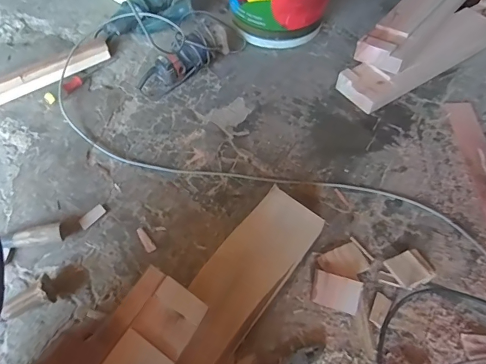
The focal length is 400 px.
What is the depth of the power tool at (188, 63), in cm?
103.5
